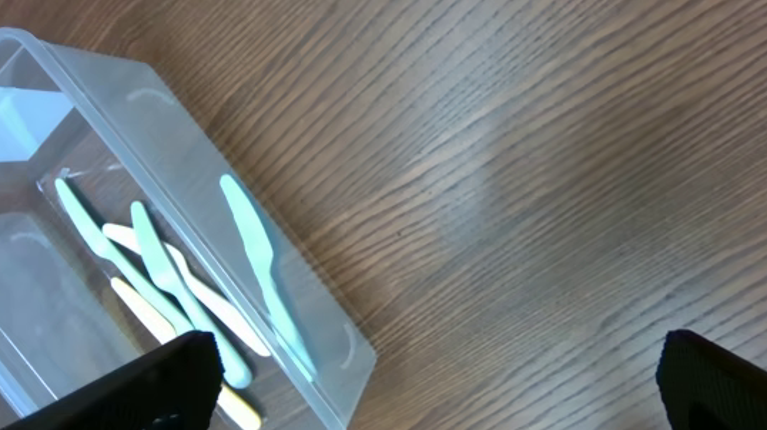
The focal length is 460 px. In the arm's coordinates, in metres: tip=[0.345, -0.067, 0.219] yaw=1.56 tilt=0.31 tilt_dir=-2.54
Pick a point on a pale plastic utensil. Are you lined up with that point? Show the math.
Pale plastic utensil: at (119, 232)
Where the gripper would land: (495, 174)
Offset right in the picture ≈ -0.306 m
Offset up in the picture ≈ -0.058 m
Picture right, in the arm's axes = (cos(yaw), sin(yaw)) = (cos(1.56), sin(1.56)) = (0.011, 1.000)
Picture up, in the arm's axes = (-sin(yaw), cos(yaw)) = (-1.000, 0.011)
Move = offset right * picture right + offset up * picture up = -0.306 * (0.011, 1.000) + (-0.058) * (-1.000, 0.011) = (0.055, -0.307) m
Goal = tip + move = (0.345, -0.067) + (0.055, -0.307) = (0.400, -0.374) m
Distance to move = sqrt(0.055^2 + (-0.307)^2) = 0.312 m
Lined up (within 0.02 m)? 0.312 >= 0.02, so no
